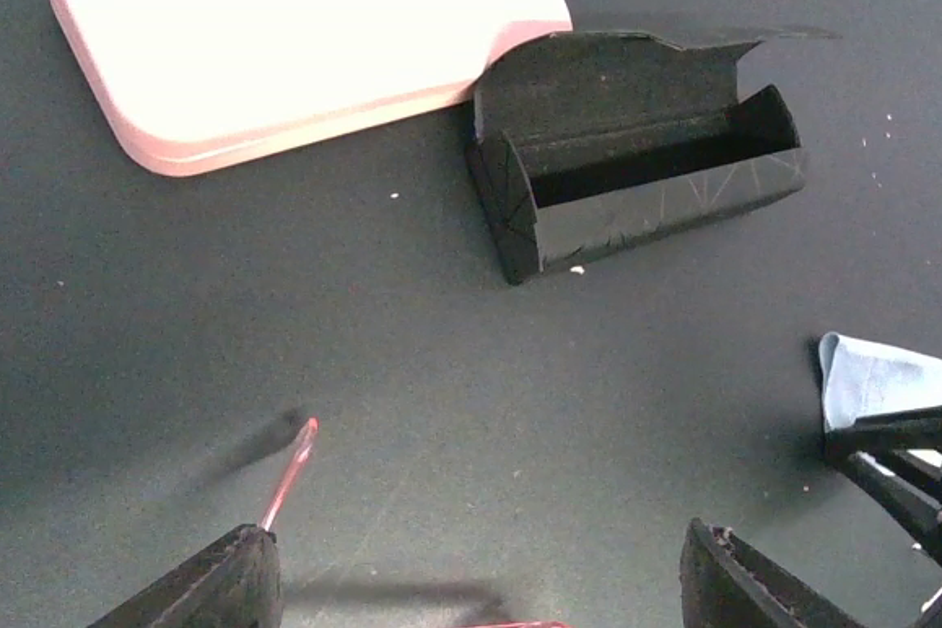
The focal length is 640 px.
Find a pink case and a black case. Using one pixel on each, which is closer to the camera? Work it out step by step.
Pink case: at (223, 54), depth ≈ 17.2 cm
Black case: at (617, 139), depth ≈ 27.7 cm
Comparison: 17.2 < 27.7
Closer to the camera: pink case
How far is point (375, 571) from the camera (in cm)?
19.9
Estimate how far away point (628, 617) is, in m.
0.242
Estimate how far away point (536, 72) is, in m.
0.229
